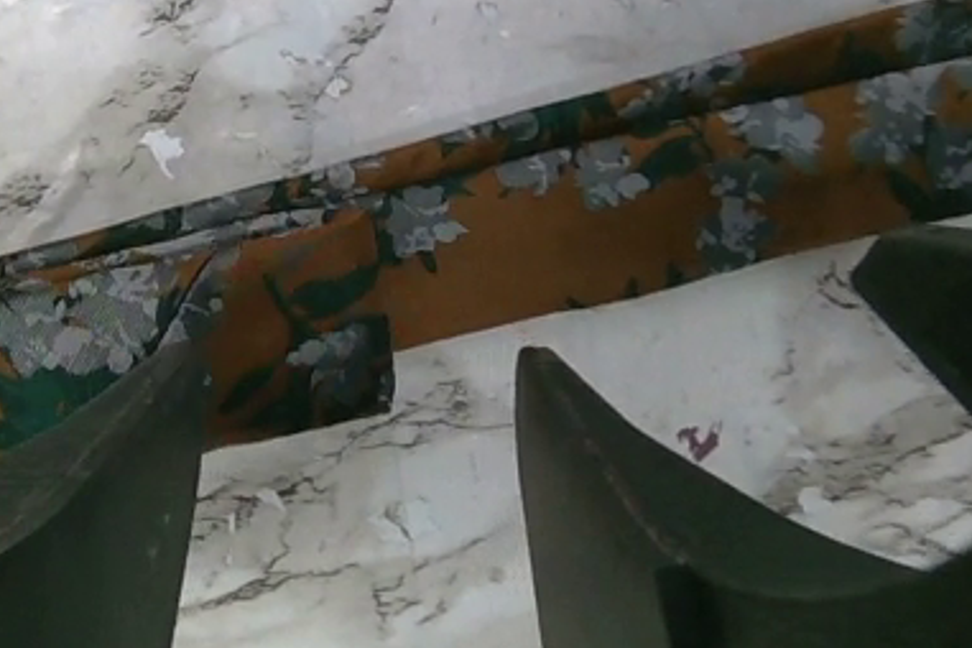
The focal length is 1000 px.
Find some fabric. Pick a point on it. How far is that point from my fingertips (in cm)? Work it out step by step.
Where the fingertips would meet: pixel (358, 369), depth ≈ 14.9 cm
Fabric: pixel (881, 121), depth ≈ 19.7 cm
Ahead = object depth - fingertip depth = 19.7 - 14.9 = 4.8 cm
Right of the fingertips ≈ 10.1 cm
Down from the fingertips ≈ -4.3 cm
Distance = √(ahead² + right² + down²) = √(4.8² + 10.1² + (-4.3)²) = 12.0 cm
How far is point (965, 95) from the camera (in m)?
0.199
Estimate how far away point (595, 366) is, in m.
0.216
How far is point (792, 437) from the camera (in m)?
0.228
